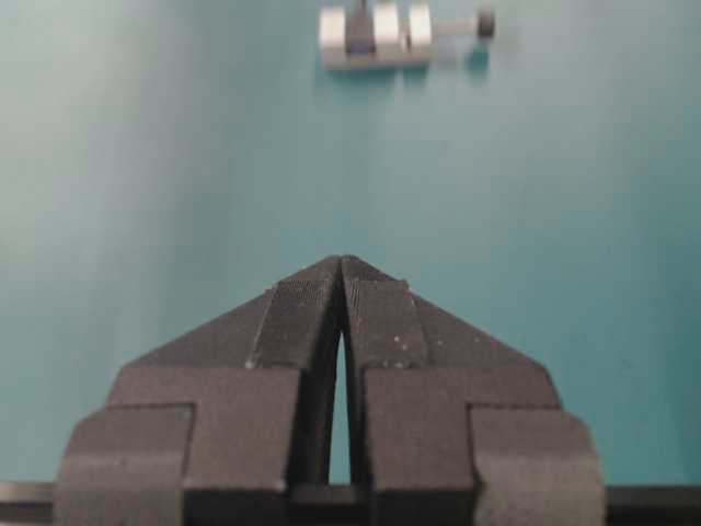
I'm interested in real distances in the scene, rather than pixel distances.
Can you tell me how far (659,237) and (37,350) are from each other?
1.038ft

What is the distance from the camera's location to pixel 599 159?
15.10 inches

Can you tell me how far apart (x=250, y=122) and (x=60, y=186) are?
0.376 ft

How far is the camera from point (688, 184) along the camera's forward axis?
1.210 ft

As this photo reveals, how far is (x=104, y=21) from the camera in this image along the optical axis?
1.515ft

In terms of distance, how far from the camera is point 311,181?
1.301 ft

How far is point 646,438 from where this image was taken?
0.311 meters

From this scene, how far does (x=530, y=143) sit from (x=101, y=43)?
275 mm

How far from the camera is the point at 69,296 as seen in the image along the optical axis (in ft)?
1.216

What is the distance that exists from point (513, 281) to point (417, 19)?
0.546 feet

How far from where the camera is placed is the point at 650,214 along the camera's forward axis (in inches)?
14.31

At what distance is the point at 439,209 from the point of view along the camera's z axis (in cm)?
38.1

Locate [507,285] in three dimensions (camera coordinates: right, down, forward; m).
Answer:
(0.081, 0.006, 0.356)

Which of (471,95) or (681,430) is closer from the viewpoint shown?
(681,430)

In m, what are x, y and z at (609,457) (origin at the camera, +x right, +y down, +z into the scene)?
(0.114, 0.080, 0.308)

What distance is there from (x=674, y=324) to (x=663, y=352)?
1.5 centimetres

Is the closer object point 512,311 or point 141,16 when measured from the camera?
point 512,311

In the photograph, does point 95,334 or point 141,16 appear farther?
point 141,16

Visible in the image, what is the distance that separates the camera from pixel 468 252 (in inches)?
14.45

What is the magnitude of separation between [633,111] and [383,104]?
0.457 ft

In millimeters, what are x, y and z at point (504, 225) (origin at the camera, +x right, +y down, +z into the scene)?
(83, -25, 373)
